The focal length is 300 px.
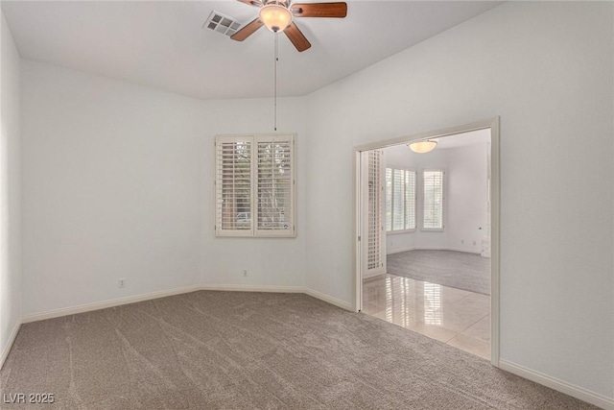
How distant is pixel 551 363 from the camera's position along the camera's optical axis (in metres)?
2.35

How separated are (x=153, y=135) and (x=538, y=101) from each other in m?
4.69

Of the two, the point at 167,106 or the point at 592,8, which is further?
the point at 167,106

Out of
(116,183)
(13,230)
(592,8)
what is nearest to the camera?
(592,8)

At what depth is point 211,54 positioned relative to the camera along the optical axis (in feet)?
11.4

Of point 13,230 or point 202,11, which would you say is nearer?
point 202,11

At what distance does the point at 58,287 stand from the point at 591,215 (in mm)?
5532

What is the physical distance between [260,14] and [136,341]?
129 inches

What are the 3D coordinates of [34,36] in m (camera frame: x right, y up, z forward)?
(-2.84, 1.75, 3.12)

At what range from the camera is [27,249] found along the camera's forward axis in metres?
3.60

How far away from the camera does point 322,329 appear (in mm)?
3418

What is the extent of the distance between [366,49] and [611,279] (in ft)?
9.76

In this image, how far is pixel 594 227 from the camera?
7.07ft

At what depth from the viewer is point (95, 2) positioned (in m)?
2.60

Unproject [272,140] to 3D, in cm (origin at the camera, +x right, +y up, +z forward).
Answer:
(-55, 104, 487)

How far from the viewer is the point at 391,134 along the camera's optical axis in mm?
3537

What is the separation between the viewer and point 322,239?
4547mm

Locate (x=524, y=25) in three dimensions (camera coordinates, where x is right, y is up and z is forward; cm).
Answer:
(180, 148, 248)

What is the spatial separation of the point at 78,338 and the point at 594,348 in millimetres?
4598

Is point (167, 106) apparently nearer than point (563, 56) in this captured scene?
No

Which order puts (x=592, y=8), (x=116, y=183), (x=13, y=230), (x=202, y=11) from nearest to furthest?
(x=592, y=8) → (x=202, y=11) → (x=13, y=230) → (x=116, y=183)

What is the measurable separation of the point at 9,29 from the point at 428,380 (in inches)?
201

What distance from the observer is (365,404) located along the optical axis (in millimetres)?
2146
